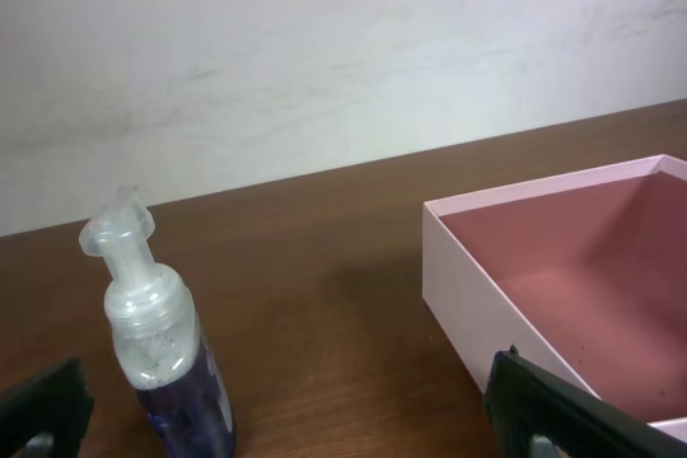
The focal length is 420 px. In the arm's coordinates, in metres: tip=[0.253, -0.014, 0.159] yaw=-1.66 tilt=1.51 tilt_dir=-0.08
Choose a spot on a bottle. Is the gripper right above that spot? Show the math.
Bottle: at (164, 355)
Where the gripper would land: below the picture
Offset right in the picture ≈ -0.072 m
Offset up in the picture ≈ 0.080 m
Picture right, in the arm's axes = (cos(yaw), sin(yaw)) = (cos(-1.66), sin(-1.66)) = (-0.089, -0.996)
Picture up, in the arm's axes = (-sin(yaw), cos(yaw)) = (0.996, -0.089)
Move = offset right × picture right + offset up × picture up = -0.072 × (-0.089, -0.996) + 0.080 × (0.996, -0.089) = (0.086, 0.065) m
Target = tip + move = (0.253, -0.014) + (0.086, 0.065) = (0.339, 0.051) m
Distance to move = √(0.086² + 0.065²) = 0.108 m
Lined up (within 0.02 m)? 0.108 ≥ 0.02, so no
